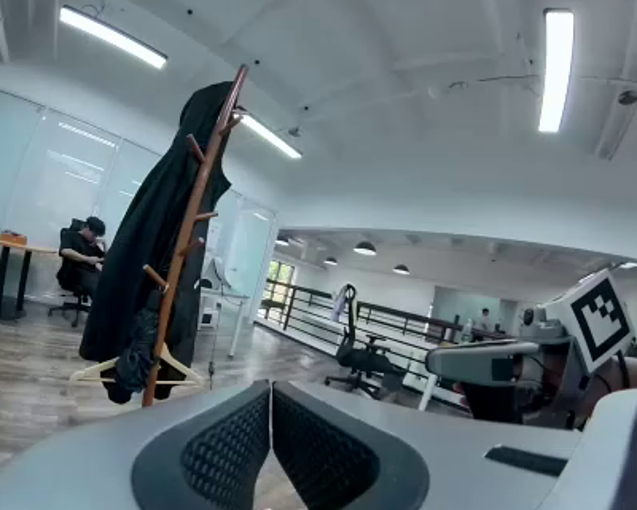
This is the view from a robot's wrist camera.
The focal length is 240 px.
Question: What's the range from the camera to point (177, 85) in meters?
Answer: 2.96 m

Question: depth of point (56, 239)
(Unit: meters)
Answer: 1.92 m

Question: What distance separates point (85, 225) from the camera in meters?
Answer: 2.05 m

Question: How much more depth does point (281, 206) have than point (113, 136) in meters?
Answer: 2.77 m

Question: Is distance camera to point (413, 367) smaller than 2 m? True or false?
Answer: false

